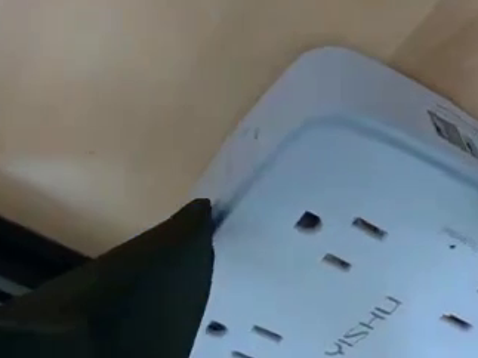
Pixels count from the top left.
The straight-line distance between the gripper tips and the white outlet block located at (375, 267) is 1.3 centimeters.
